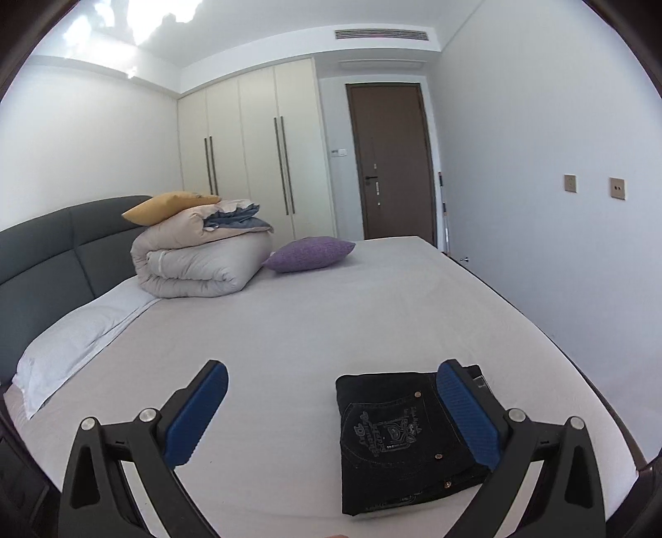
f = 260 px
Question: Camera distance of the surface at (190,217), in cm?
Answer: Close to 97.8 centimeters.

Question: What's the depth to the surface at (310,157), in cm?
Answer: 240.6 centimeters.

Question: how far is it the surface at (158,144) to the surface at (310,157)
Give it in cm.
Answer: Straight line: 171.4 centimeters.

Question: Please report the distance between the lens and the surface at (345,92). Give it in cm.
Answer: Approximately 261.0 centimeters.

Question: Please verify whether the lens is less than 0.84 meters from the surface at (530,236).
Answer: nope

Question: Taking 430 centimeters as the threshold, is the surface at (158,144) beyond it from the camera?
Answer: nope

